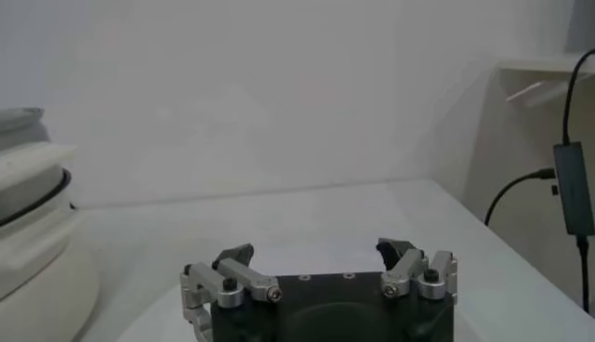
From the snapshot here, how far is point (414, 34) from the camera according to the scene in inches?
19.50

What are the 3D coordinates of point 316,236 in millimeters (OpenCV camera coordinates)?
(24, 87, 451)

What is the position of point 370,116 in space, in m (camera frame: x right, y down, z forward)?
(0.127, -0.109, 0.553)

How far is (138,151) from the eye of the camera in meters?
0.57

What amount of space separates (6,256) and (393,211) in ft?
1.52

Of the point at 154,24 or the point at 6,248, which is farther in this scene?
the point at 154,24

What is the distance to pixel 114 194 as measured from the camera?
2.005ft

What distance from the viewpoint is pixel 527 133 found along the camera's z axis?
1.803 feet

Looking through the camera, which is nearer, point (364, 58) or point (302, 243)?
point (302, 243)

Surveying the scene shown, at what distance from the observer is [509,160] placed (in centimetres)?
58.5

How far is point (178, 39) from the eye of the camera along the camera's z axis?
1.621ft

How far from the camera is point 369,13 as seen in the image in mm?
481

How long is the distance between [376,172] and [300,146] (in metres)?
0.16

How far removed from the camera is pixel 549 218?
1.778ft

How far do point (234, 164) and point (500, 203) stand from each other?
520 millimetres

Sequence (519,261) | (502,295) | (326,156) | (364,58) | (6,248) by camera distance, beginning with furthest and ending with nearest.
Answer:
(326,156) > (364,58) > (519,261) > (502,295) > (6,248)

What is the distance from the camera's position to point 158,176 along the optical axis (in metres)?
0.60

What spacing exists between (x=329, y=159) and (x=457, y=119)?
0.802ft

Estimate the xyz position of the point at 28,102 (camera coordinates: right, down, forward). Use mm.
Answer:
(-478, -130, 532)

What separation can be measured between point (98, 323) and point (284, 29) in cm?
47.0

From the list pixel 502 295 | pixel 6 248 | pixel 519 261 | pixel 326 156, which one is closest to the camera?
pixel 6 248

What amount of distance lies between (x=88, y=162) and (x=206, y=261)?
35.4cm

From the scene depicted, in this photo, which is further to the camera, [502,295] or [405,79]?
[405,79]
